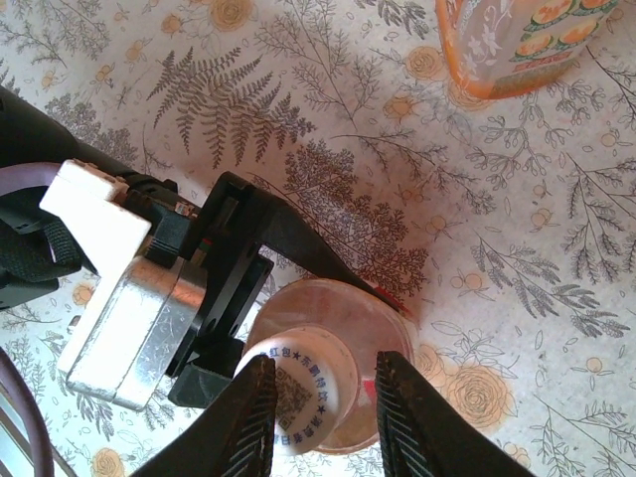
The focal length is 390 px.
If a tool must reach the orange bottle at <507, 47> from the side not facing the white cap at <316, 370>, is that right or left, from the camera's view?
right
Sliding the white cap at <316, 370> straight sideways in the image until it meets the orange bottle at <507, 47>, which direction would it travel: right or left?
right
